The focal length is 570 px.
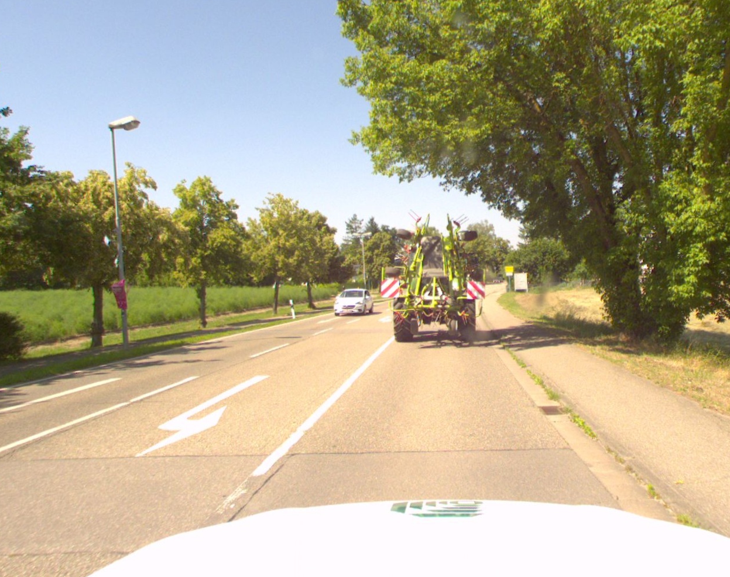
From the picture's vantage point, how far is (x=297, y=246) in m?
43.0

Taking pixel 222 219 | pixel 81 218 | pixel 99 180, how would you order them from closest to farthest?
pixel 81 218 < pixel 99 180 < pixel 222 219

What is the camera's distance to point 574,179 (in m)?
15.8

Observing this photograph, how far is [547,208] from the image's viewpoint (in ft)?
57.8

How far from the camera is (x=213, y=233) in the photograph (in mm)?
31975

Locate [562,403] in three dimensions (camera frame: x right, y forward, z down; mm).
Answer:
(2502, 6881, 1429)

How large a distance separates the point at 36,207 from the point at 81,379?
1218 cm

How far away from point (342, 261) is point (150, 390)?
139 ft

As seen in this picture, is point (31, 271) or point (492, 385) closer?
point (492, 385)

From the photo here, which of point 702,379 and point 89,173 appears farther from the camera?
point 89,173

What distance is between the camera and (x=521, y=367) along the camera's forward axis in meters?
10.4

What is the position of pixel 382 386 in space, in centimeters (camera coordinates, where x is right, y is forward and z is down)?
(32, 884, 150)

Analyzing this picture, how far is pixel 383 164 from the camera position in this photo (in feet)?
50.3

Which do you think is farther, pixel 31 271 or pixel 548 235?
pixel 31 271

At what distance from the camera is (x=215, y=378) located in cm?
1051

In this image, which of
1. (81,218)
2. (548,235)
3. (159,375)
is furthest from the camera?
(81,218)

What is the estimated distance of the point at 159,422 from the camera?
7.10m

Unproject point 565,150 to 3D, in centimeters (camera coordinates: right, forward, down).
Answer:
(419, 1130, -280)

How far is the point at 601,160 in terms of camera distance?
15.4 meters

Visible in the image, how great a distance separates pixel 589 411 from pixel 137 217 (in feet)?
70.3

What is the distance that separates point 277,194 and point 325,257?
574 cm

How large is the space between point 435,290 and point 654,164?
6.36 metres

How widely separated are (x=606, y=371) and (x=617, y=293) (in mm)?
6587
